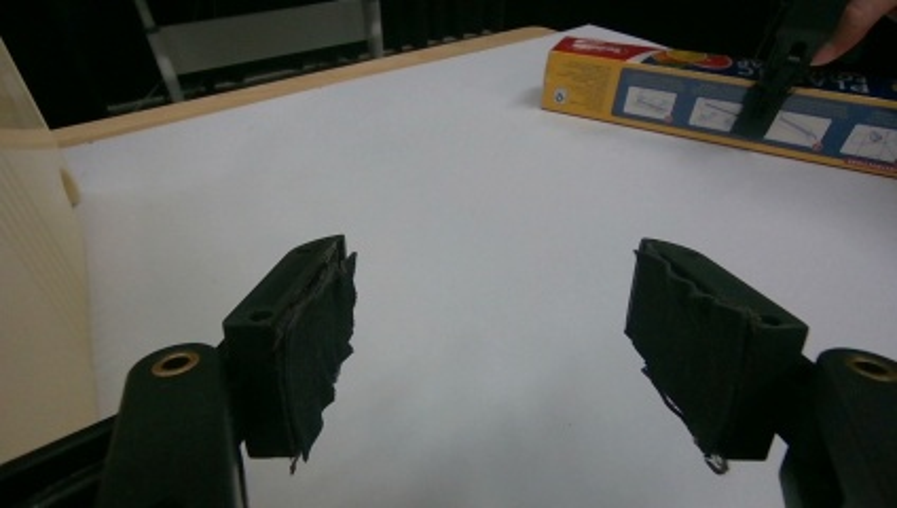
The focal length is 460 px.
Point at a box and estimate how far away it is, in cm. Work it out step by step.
Location: (654, 89)
Edges: (717, 143), (731, 57)
Apparent span = sqrt((731 - 717)**2 + (143 - 57)**2) = 87 px
Actual span ~ 7.0 cm
Depth = focal length * actual span / apparent span = 460 * 7.0 / 87 = 37.0 cm
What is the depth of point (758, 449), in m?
0.07
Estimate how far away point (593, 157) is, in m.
0.36
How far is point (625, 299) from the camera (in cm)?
24.5
